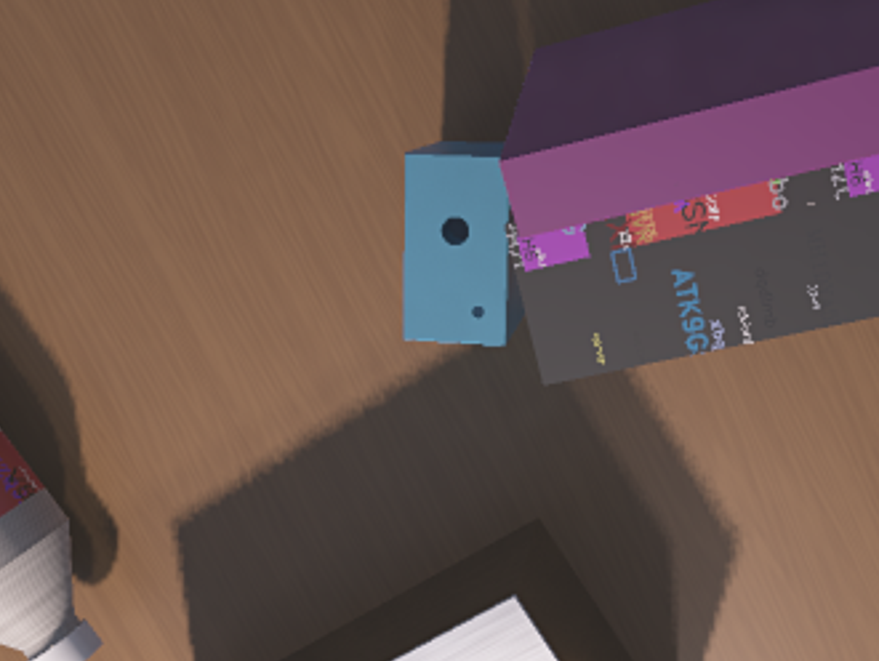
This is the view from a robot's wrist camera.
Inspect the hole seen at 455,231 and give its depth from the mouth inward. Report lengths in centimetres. around 1.5 cm
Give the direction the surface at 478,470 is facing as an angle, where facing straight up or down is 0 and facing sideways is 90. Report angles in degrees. around 0°
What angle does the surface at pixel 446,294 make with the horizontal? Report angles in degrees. around 0°
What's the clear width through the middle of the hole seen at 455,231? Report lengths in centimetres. around 1.0 cm
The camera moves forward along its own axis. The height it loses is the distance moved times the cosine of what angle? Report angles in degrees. around 17°
